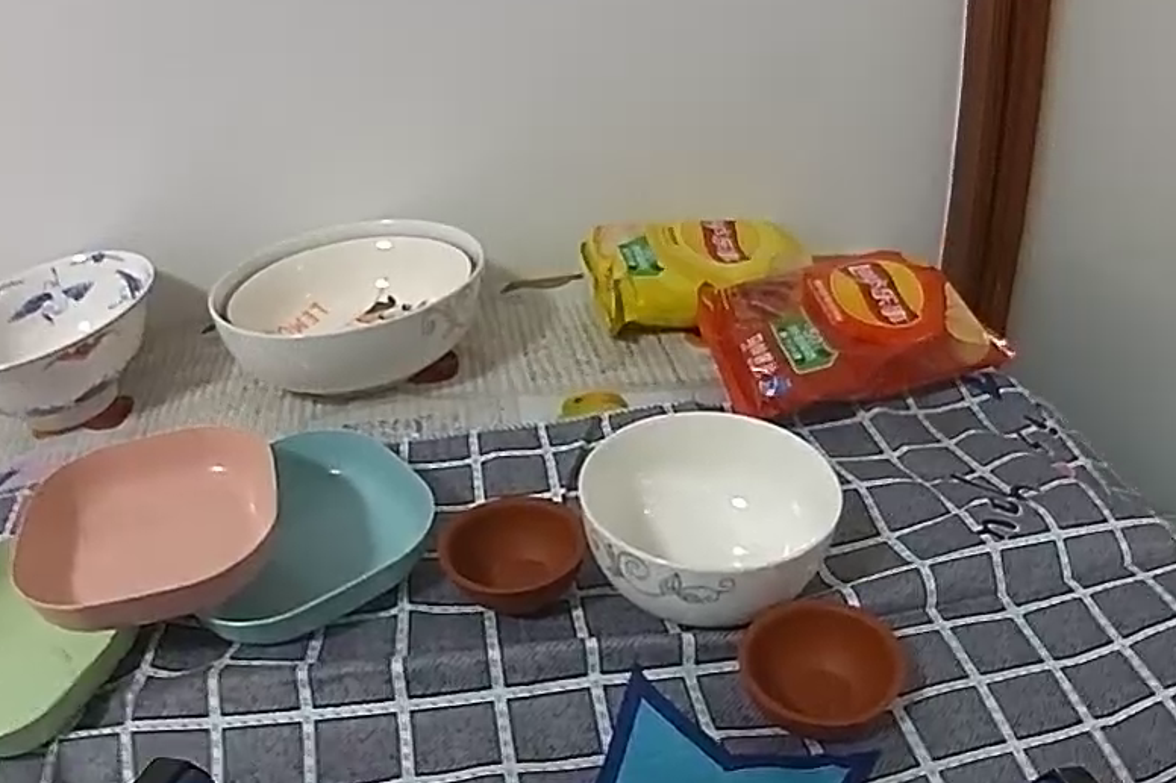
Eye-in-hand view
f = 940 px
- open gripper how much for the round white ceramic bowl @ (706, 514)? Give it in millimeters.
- 119 millimeters
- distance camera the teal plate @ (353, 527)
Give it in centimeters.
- 49.8 centimeters
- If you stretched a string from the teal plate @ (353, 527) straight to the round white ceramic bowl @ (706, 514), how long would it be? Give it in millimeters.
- 191 millimeters
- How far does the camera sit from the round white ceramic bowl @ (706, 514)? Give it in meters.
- 0.474 meters
